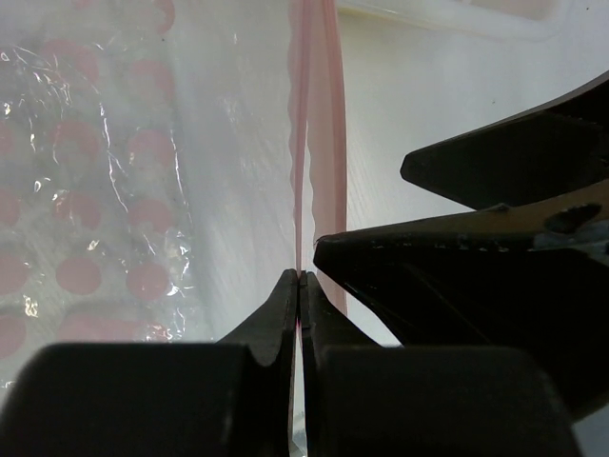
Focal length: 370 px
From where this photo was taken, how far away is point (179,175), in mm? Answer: About 260 mm.
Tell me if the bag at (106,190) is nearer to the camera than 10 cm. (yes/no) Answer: No.
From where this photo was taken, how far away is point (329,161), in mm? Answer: About 306 mm.
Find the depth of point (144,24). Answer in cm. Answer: About 23.8 cm.
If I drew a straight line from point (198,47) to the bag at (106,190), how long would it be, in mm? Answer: About 116 mm.
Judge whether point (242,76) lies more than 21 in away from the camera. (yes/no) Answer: No.
